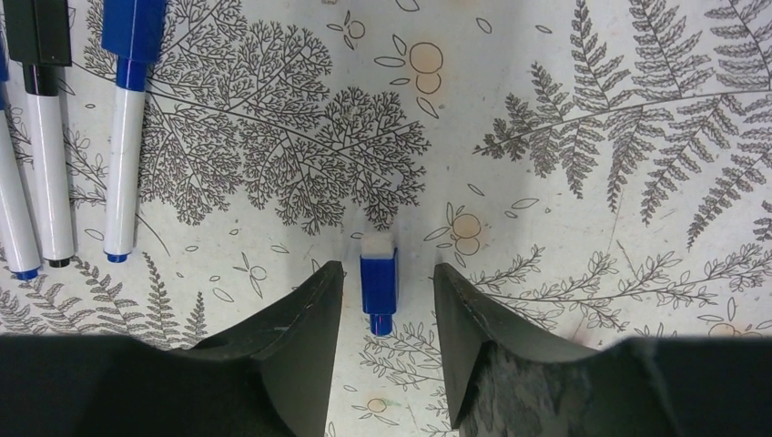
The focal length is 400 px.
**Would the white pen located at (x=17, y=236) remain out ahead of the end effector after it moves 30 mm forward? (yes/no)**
no

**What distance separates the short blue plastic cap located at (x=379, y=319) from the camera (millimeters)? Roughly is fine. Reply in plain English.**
Close to 153 mm.

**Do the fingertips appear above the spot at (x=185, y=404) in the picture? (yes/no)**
Yes.

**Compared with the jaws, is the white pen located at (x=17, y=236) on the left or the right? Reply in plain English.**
Left, judging by the image.

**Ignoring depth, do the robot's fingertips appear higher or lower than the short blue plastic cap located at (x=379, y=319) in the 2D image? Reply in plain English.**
The robot's fingertips are higher in the 2D image.

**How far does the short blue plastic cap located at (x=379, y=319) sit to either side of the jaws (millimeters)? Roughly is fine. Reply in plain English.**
It's 3 mm left.

